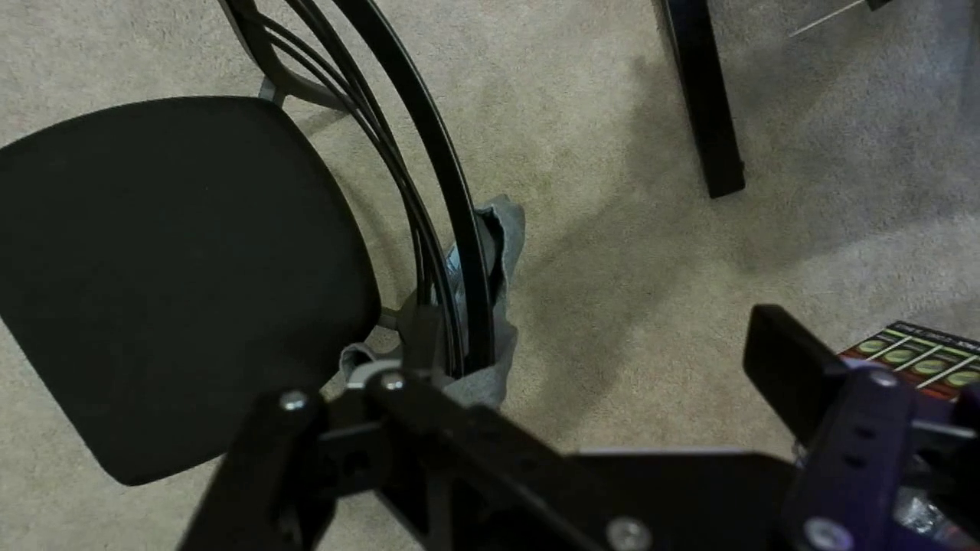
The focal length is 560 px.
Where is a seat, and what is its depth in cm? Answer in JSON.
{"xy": [188, 288], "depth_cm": 69.5}
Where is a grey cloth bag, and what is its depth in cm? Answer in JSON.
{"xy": [481, 387], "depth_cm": 33.7}
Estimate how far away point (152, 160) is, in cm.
67.9
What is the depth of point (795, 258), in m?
1.299
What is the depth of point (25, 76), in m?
1.077
